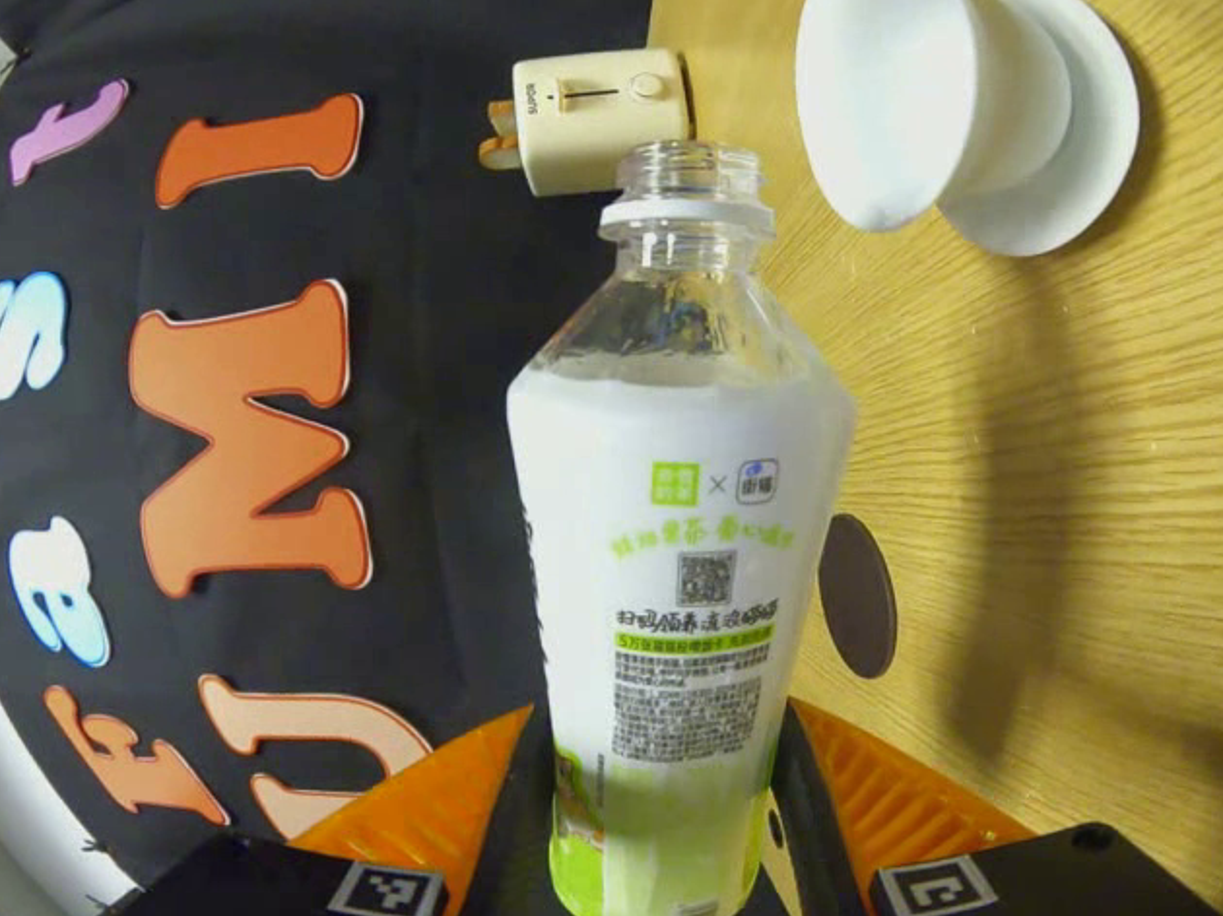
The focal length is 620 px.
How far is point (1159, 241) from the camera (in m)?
0.11
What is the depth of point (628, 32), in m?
0.57
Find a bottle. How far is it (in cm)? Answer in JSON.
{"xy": [674, 559], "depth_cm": 8.5}
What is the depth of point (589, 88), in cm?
46.0
